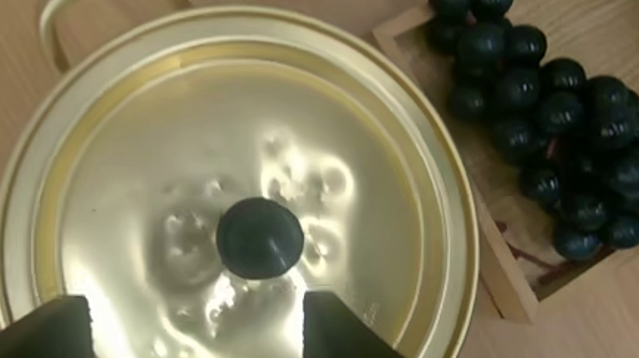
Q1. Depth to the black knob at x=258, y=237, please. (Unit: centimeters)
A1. 17.5

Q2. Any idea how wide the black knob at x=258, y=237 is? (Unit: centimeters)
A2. 2.7

